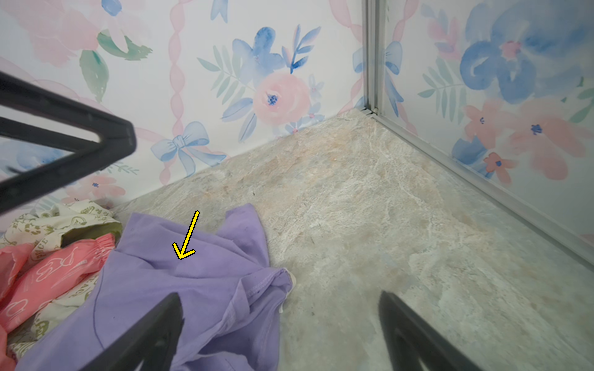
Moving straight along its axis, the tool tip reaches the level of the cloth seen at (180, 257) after 158mm.
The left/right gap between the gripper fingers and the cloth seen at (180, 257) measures 138mm to the left.
